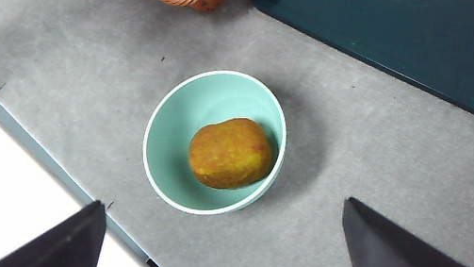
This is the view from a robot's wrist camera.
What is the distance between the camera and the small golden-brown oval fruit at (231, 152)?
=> 0.336 m.
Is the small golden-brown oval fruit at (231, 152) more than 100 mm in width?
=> Nope.
